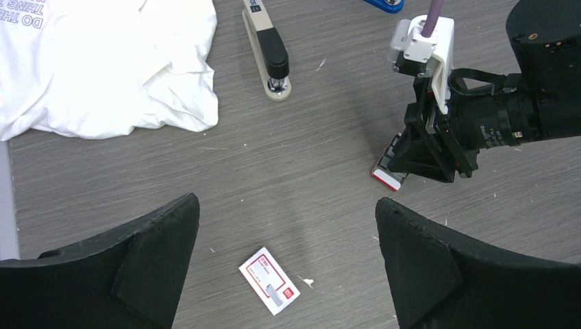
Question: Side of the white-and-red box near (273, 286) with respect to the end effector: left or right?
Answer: Easy: left.

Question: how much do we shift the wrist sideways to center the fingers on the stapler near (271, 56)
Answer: I'd say 1.9 centimetres left.

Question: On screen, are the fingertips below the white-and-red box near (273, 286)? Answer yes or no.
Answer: No.

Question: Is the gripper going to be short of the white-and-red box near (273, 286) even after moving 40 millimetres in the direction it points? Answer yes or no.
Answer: no

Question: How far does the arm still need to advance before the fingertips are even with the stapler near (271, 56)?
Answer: 23.9 centimetres.

